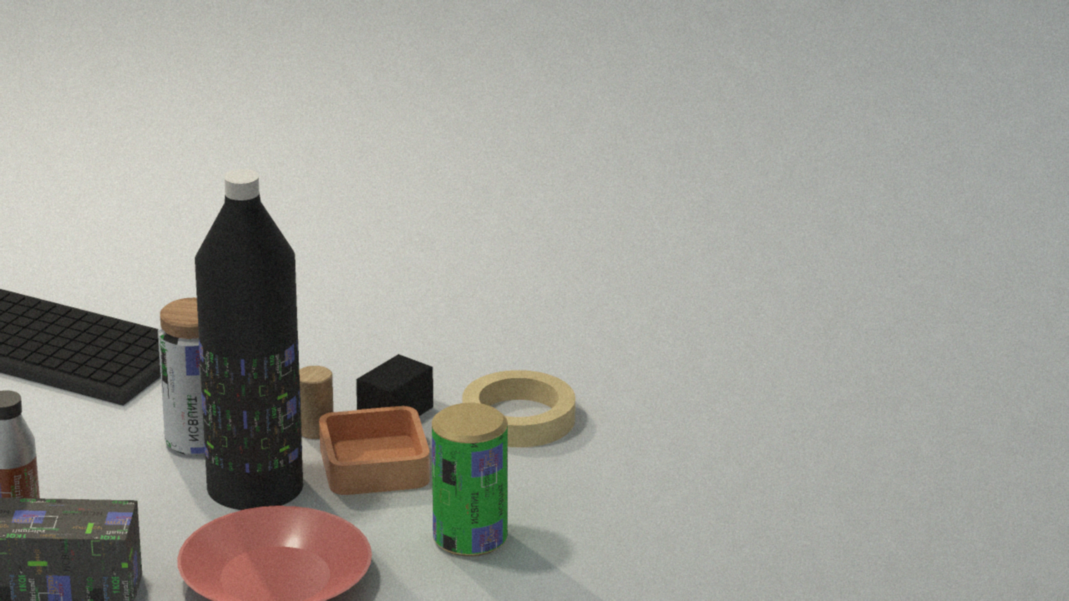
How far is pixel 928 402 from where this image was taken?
2.776 meters

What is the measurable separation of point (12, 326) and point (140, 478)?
30.9cm

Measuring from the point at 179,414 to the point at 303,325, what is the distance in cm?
28.5

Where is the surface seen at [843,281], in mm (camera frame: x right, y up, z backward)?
(322, 20, -3004)

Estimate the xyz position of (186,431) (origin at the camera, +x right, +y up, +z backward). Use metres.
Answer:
(-0.321, -0.121, -2.660)

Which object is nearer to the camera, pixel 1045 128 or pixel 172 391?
pixel 172 391

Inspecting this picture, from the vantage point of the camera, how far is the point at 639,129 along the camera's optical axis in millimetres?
3348

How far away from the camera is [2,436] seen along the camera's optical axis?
248.3 centimetres

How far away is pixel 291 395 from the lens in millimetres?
2562

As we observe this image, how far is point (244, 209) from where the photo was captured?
2486 mm

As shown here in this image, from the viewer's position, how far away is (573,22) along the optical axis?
11.952 ft

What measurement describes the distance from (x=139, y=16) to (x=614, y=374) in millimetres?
1102

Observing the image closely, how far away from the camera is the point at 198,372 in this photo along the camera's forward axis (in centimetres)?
263.1

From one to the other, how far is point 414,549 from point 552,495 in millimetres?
153

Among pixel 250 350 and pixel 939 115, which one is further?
pixel 939 115

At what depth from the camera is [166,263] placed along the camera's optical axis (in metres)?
3.033

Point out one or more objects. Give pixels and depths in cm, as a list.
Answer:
- cylinder (315, 398): 268.5 cm
- tray (374, 450): 268.3 cm

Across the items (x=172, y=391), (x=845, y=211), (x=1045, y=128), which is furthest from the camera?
(x=1045, y=128)
